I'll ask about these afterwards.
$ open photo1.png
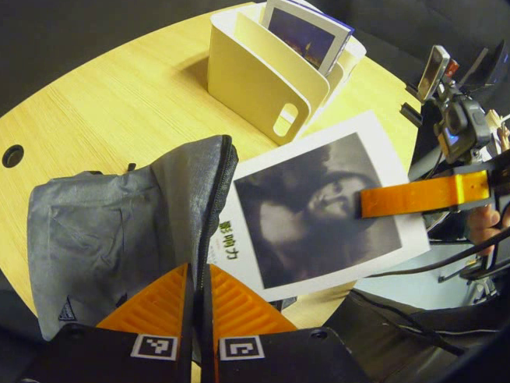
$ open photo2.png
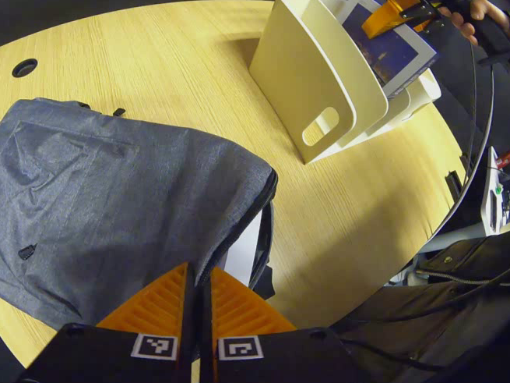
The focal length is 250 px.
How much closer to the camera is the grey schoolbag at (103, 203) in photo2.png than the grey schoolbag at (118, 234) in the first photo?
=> 0.063 m
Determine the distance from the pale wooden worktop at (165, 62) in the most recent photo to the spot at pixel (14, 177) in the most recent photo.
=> 0.324 m
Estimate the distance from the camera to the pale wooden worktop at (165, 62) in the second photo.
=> 0.358 m
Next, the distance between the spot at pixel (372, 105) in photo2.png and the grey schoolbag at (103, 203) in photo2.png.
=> 0.393 m
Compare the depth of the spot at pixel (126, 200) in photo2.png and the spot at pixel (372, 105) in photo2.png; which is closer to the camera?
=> the spot at pixel (126, 200) in photo2.png
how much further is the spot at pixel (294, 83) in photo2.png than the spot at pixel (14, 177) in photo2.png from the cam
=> 0.144 m
